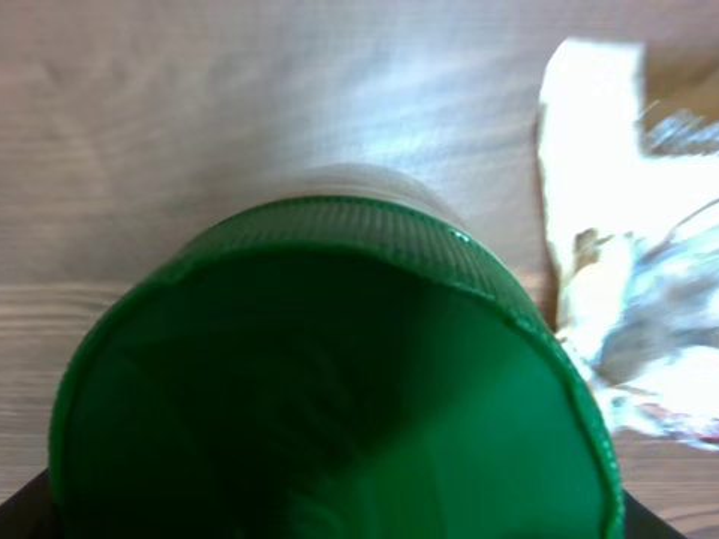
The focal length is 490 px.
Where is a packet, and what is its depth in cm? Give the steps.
Pixel: (661, 134)
Opposite edges: (660, 50), (660, 434)
Apparent size = 434 - 50 = 384 px
Physical size ≈ 21.5 cm
Depth = focal length × physical size / apparent size = 490 × 21.5 / 384 = 27.4 cm
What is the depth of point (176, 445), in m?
0.072
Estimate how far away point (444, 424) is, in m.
0.069
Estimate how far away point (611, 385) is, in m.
0.277
